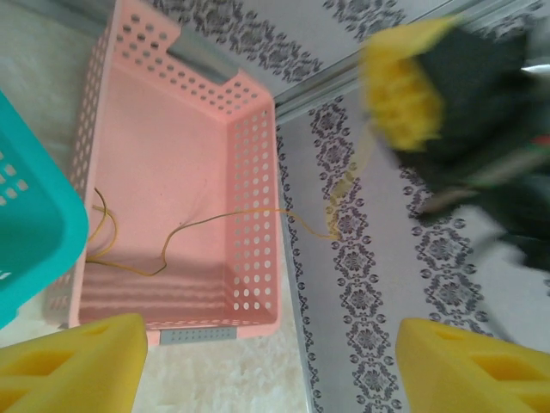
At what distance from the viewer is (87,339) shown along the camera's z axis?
0.076 metres

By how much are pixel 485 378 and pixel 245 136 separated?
0.416m

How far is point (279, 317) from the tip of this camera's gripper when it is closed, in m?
0.274

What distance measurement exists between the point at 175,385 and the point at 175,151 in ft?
0.838

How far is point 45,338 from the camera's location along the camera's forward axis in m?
0.076

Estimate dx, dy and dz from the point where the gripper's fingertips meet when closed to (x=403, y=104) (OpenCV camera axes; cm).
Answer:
(6.6, -8.6, 7.3)

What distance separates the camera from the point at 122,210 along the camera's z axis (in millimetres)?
334

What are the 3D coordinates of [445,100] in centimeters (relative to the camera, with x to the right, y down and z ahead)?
(7.6, -4.7, 14.4)

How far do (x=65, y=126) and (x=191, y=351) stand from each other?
10.17 inches

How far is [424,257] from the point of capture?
0.470 m

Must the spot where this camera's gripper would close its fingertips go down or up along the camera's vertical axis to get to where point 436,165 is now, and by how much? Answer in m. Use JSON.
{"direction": "up", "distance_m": 0.056}

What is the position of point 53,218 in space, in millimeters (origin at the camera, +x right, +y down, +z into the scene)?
(-128, 5, 199)

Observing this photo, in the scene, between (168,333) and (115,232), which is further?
(115,232)

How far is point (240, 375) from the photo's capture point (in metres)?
0.405

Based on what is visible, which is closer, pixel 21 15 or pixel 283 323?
pixel 21 15

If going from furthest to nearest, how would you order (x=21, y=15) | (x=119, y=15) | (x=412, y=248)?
(x=412, y=248) > (x=21, y=15) > (x=119, y=15)

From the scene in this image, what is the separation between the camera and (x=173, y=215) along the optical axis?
379 millimetres

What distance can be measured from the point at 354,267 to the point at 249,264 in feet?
0.690

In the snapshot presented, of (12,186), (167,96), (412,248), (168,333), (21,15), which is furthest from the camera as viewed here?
(412,248)

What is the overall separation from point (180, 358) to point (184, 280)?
80 millimetres

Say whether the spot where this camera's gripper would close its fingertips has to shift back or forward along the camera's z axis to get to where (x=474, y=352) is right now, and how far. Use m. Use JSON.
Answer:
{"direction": "back", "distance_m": 0.022}

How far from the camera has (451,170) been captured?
15.8 centimetres

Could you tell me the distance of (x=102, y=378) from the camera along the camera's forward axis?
72mm

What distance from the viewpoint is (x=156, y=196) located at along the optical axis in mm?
367

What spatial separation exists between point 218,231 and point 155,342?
0.630ft

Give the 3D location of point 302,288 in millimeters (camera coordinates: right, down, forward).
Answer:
(57, 138, 592)

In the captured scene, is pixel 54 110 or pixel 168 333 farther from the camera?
pixel 54 110
